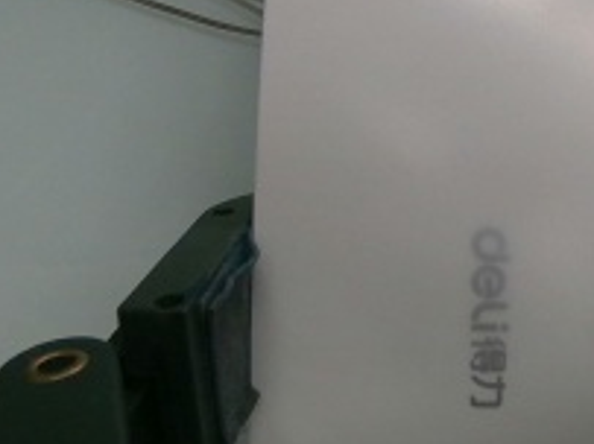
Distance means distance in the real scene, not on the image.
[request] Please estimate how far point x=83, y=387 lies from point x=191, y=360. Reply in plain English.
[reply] Point x=191, y=360 lies at a distance from point x=83, y=387 of about 11 millimetres.
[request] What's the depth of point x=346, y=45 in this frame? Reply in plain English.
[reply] Point x=346, y=45 has a depth from the camera of 85 millimetres.
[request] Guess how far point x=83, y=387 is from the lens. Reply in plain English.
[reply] In this image, the depth of point x=83, y=387 is roughly 68 millimetres.
